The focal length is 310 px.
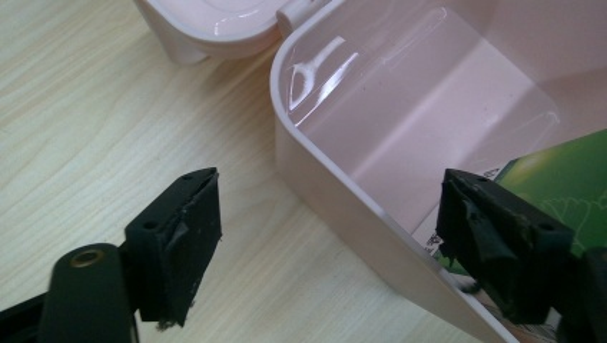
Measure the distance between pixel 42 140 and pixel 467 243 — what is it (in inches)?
10.36

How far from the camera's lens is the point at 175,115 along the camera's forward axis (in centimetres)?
22.5

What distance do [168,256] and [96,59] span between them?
0.741 feet

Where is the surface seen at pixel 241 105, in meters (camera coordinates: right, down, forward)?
(-0.046, -0.050, 0.231)

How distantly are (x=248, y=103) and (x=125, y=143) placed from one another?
0.091m

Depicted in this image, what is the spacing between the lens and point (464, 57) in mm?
259

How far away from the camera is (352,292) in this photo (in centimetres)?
21.5

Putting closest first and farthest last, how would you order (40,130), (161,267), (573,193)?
1. (161,267)
2. (573,193)
3. (40,130)

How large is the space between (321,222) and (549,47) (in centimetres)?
21.9

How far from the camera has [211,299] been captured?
0.674 feet

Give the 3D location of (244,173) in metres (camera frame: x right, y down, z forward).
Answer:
(-0.042, 0.001, 0.222)

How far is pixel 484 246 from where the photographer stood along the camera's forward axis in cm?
7.7

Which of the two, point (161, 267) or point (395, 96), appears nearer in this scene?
point (161, 267)

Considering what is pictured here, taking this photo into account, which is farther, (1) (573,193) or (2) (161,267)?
(1) (573,193)

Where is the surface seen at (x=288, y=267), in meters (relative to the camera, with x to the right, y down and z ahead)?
(-0.010, 0.066, 0.214)

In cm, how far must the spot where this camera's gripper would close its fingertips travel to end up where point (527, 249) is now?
6.2

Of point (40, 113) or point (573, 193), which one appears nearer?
point (573, 193)

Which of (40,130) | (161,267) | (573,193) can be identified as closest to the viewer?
(161,267)

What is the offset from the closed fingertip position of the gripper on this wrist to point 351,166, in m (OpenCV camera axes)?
(0.026, -0.011, 0.118)

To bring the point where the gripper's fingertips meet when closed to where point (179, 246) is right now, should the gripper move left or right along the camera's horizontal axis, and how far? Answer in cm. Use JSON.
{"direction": "left", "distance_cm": 3.8}

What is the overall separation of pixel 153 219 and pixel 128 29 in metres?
0.226

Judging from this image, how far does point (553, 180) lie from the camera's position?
0.128 m

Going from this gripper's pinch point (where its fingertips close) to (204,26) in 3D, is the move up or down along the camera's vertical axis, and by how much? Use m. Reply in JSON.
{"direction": "up", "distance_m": 0.066}

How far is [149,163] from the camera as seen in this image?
0.217m

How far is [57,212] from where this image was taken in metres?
0.206

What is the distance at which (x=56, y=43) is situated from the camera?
22.7cm
